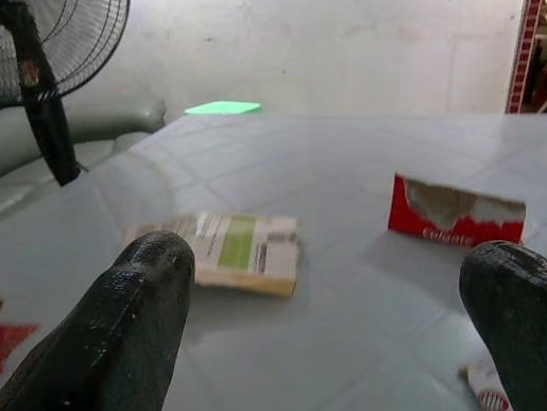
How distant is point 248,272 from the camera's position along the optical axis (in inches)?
12.14

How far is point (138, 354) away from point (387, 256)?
305 millimetres

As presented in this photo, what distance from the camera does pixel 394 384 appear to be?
22.5 centimetres

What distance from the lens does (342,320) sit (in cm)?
28.0

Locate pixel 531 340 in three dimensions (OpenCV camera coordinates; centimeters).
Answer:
(4.6, 2.4, 7.3)

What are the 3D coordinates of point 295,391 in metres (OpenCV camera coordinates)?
(0.012, 0.100, 0.228)

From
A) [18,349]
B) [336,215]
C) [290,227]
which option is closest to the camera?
[18,349]

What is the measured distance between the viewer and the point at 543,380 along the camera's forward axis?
7.0 cm

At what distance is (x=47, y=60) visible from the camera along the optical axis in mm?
796

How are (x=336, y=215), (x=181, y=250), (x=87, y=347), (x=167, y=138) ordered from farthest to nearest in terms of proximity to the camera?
(x=167, y=138), (x=336, y=215), (x=181, y=250), (x=87, y=347)

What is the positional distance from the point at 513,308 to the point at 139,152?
0.664m

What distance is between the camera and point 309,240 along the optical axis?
1.266 feet

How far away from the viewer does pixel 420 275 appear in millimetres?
321

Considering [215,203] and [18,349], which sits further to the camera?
[215,203]

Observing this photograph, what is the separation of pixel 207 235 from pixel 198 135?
0.447m

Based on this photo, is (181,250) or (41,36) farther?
(41,36)

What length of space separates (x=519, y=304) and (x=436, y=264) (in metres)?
0.271

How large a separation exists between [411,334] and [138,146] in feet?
1.889

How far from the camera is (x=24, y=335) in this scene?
0.242 meters

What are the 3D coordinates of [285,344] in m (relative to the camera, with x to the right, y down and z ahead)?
(0.007, 0.086, 0.263)

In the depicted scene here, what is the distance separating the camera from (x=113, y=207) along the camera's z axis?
1.604 feet

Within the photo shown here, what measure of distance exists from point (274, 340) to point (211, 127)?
60.5 cm
